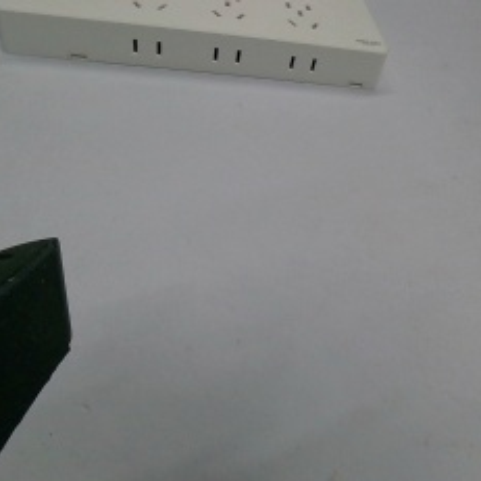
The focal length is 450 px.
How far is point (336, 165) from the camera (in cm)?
22.2
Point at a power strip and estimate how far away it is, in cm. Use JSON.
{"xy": [198, 34], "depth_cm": 24.1}
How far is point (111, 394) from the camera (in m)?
0.139
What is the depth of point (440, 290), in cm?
18.4
